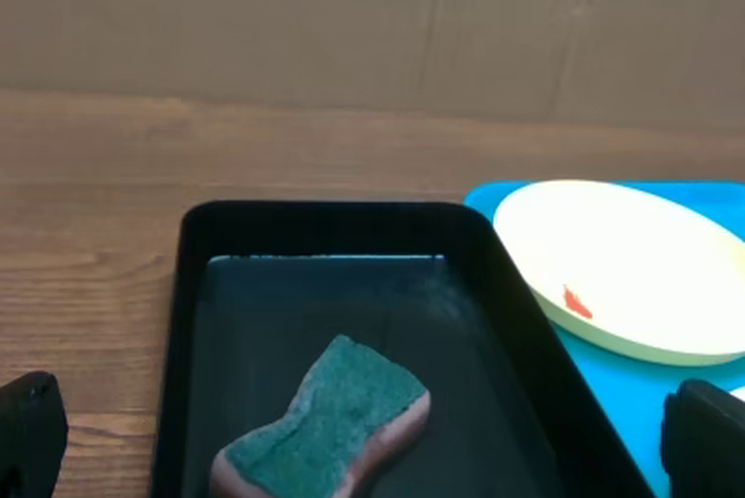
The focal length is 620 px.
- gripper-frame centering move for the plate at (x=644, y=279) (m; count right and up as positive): 0.189, -0.167
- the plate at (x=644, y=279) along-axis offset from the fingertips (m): 0.279
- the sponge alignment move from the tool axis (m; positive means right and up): -0.029, -0.132
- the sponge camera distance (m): 0.239
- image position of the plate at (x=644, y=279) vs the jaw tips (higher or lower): higher
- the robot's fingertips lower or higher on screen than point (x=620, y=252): lower
